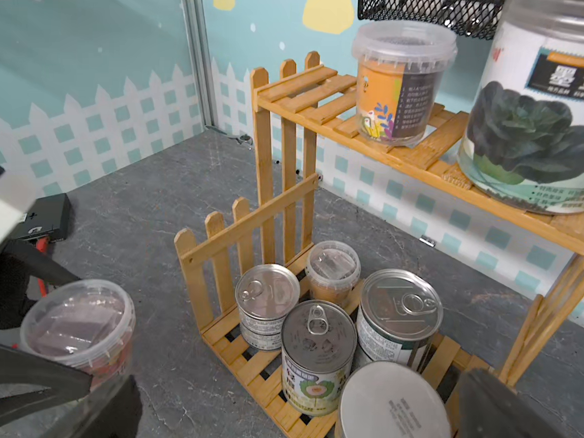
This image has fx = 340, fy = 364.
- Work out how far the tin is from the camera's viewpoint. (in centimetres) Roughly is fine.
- Around 32 cm
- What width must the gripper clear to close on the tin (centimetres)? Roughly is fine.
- Around 7 cm
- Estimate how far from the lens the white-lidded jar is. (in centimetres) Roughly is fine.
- Around 26 cm
